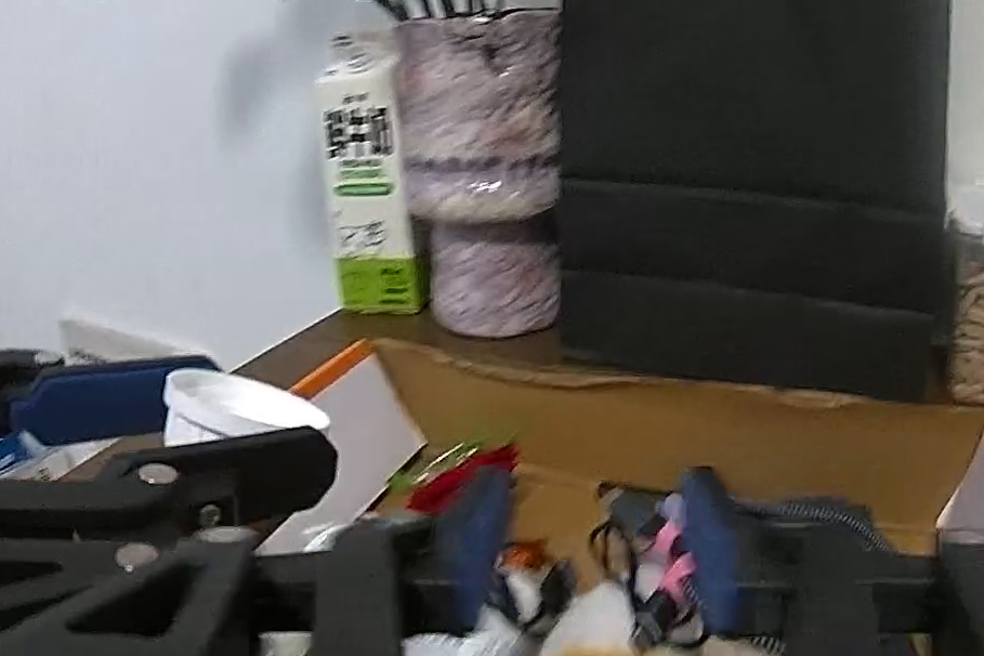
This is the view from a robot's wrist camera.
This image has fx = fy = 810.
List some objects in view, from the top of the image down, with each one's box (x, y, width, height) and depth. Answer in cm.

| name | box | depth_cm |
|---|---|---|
| marbled flower vase | [397, 10, 163, 328] | 54.2 |
| milk carton | [316, 35, 108, 279] | 65.9 |

